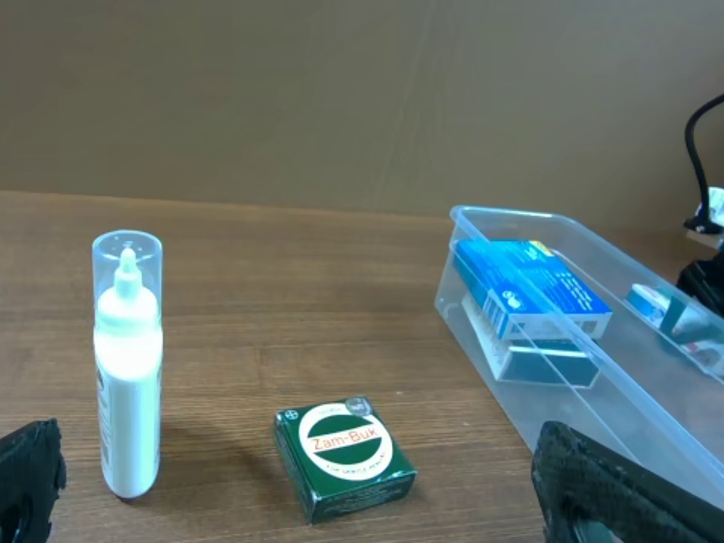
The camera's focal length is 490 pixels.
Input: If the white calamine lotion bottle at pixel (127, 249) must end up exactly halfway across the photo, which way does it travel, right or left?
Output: Right.
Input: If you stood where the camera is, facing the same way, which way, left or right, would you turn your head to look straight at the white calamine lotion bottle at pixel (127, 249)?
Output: Left.
